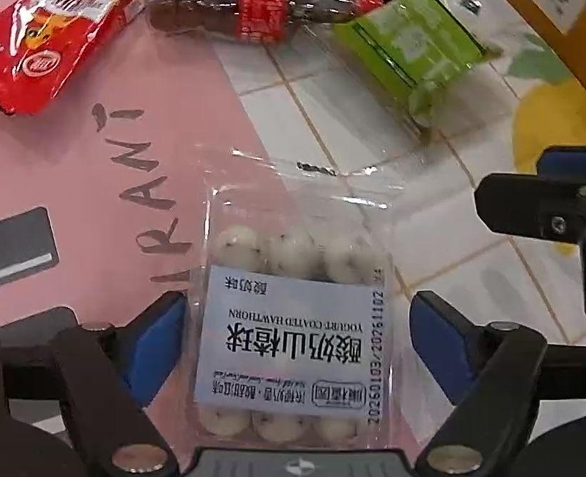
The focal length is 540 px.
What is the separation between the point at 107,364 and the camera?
88mm

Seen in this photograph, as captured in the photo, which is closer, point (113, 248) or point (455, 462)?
point (455, 462)

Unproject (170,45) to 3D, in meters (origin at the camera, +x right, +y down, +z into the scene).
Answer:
(-0.052, -0.080, 0.211)

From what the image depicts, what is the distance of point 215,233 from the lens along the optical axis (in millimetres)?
166

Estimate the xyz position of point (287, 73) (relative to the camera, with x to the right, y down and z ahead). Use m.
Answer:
(-0.002, -0.067, 0.212)

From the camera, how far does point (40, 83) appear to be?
0.178m

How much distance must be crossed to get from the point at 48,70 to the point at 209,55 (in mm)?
67

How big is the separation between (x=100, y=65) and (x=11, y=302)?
103 mm

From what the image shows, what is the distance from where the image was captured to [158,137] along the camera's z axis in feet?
0.627

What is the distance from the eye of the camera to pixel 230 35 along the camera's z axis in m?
0.207

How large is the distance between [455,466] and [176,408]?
0.102m

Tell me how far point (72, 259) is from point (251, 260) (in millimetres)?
64

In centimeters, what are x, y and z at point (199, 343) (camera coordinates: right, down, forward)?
(-2.5, 2.8, 14.1)

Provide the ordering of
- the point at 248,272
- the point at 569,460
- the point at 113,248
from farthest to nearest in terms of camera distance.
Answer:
the point at 113,248
the point at 248,272
the point at 569,460

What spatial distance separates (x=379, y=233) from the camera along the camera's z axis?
18.4cm

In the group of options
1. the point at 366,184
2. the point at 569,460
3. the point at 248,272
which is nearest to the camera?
the point at 569,460

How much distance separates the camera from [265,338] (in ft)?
0.460

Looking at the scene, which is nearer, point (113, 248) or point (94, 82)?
point (113, 248)

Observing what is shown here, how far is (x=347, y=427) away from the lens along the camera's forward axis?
0.442 feet

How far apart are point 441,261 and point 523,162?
6.4 centimetres

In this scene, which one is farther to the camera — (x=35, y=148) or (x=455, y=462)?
(x=35, y=148)

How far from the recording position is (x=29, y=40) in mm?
185

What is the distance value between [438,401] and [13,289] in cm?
14.3
